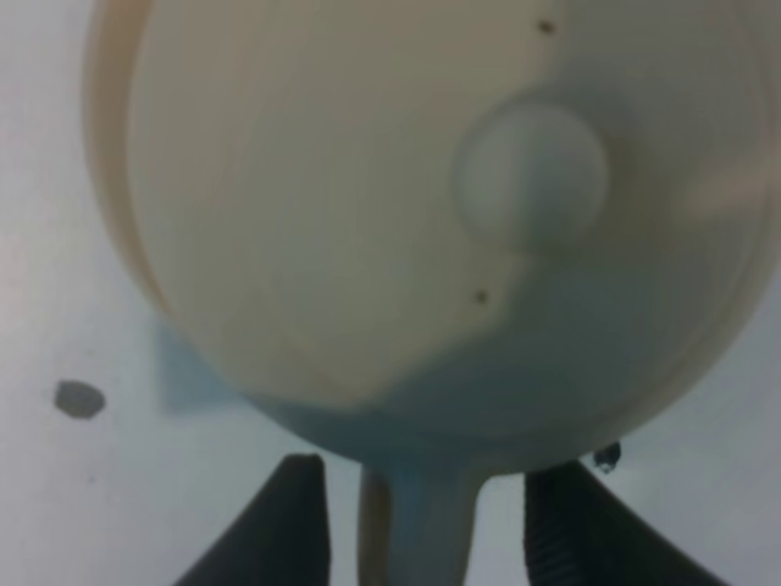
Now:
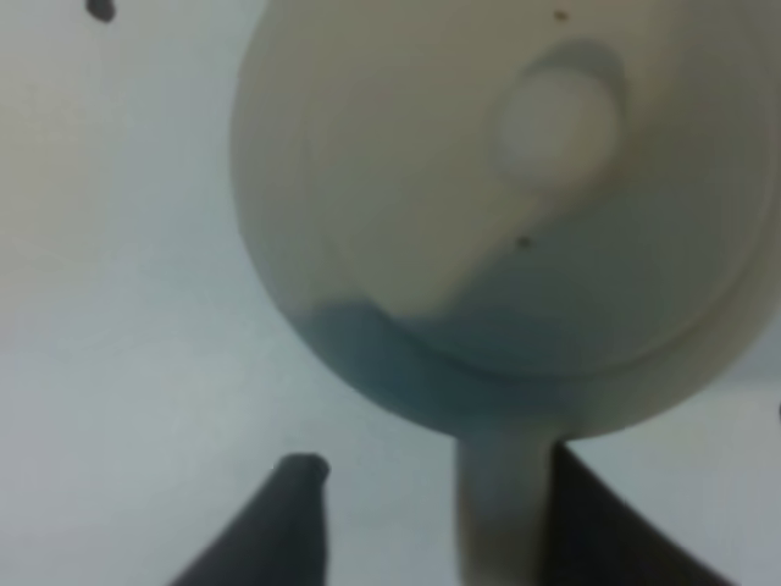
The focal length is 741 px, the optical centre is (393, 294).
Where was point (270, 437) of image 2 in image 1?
[41, 339]
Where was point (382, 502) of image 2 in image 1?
[161, 445]
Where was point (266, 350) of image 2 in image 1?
[65, 234]
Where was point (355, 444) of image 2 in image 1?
[147, 373]
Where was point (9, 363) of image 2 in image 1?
out of view
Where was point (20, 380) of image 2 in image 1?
out of view
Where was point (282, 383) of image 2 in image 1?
[75, 279]
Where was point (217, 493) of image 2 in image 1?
out of view
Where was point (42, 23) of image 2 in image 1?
out of view
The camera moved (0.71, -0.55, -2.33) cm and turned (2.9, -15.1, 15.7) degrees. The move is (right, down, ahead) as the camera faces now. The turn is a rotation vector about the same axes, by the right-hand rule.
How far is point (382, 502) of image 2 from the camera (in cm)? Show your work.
Same point in image 1: (161, 445)
Lens distortion: small
Without the rotation = (161, 445) rotated by (-2.9, 15.1, -15.7) degrees = (412, 507)
Disparity in x = 412 − 382 = 30 px
Pixels from centre = 412 − 393 = 19 px
Depth = (focal length × move right − pixels from centre × move ahead) ÷ disparity = (741 × 0.71 − 19 × (-2.33)) ÷ 30 = (526.11 − (-44.27)) ÷ 30 = 570.38 ÷ 30 = 19.0 cm
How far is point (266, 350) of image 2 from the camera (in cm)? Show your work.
Same point in image 1: (65, 234)
Lens distortion: small
Without the rotation = (65, 234) rotated by (-2.9, 15.1, -15.7) degrees = (278, 333)
Disparity in y = 333 − 350 = -17 px
Pixels from centre = 333 − 294 = 39 px
Depth = (focal length × move down − pixels from centre × move ahead) ÷ disparity = (741 × (-0.55) − 39 × (-2.33)) ÷ (-17) = (-407.55 − (-90.87)) ÷ (-17) = -316.68 ÷ (-17) = 18.6 cm
